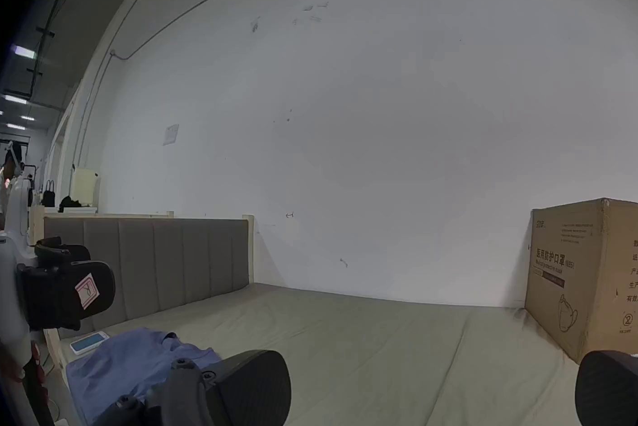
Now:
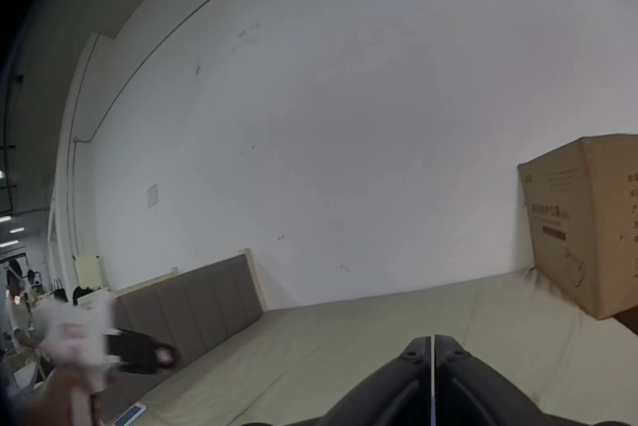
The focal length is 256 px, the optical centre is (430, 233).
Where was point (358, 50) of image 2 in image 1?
[414, 61]
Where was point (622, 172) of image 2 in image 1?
[630, 237]
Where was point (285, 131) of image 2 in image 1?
[323, 115]
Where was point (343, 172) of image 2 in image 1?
[369, 172]
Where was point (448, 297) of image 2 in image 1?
[438, 316]
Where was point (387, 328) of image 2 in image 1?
[376, 329]
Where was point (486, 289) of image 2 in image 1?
[476, 317]
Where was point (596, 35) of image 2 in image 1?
[631, 108]
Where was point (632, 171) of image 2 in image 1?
out of view
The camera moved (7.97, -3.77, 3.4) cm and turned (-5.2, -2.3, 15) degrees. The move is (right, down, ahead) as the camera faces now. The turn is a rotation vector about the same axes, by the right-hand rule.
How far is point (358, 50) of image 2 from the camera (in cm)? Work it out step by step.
Match in image 1: (414, 61)
Lens distortion: too large to triangulate
Estimated depth ~ 108.1 cm
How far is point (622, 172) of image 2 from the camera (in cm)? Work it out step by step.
Match in image 1: (630, 237)
Lens distortion: too large to triangulate
Estimated depth ~ 53.0 cm
